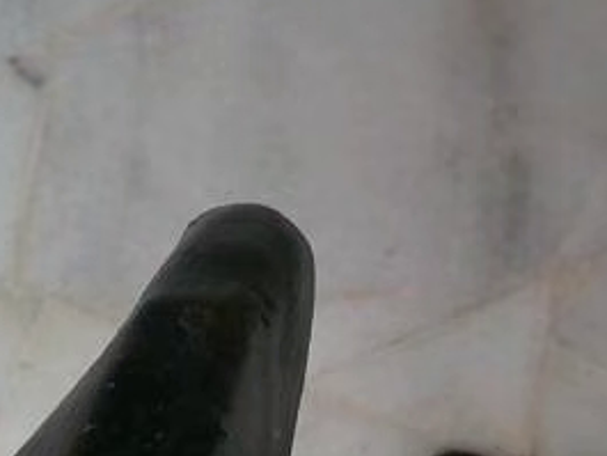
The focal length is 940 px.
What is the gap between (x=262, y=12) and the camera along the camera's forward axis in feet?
2.298

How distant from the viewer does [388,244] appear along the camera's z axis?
2.187 feet

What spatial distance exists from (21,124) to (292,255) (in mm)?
644

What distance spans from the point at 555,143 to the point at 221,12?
0.265 m

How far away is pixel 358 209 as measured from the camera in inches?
26.48

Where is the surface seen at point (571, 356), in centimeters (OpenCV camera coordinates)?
(18.9, 9.1, 64.1)

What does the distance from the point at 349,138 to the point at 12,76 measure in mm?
250

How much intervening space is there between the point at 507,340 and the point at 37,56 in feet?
1.309

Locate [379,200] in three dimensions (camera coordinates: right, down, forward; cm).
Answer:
(5.6, -2.0, 67.2)

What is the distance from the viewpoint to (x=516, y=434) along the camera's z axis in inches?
25.14

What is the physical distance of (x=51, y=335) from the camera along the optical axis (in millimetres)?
691

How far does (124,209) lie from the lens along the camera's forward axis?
0.695 metres

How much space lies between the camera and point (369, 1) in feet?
2.273

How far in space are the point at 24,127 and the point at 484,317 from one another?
35.9 cm

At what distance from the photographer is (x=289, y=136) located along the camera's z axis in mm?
686

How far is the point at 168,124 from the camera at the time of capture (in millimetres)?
698

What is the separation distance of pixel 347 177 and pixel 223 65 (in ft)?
0.407

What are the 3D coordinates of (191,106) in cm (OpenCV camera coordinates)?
(-7.9, -8.8, 69.8)
